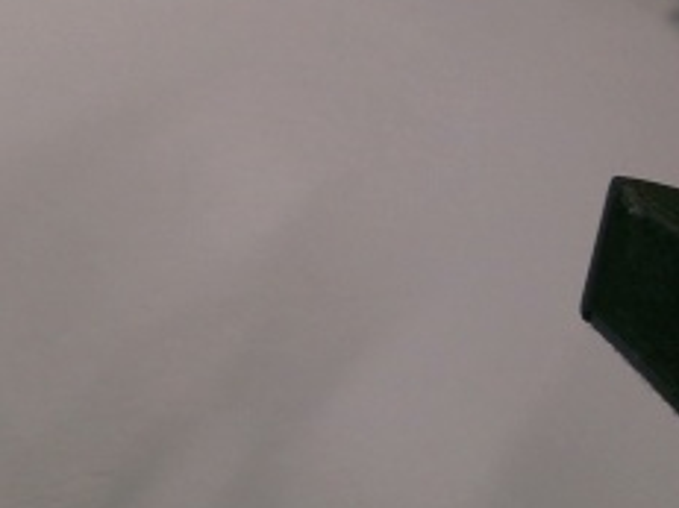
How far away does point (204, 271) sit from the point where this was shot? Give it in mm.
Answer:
194 millimeters
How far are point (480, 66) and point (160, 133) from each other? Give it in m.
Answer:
0.13 meters
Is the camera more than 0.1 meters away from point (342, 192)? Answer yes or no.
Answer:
yes
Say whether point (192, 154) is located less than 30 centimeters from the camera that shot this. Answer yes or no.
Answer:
yes
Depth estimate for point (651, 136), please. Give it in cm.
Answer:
26 centimeters
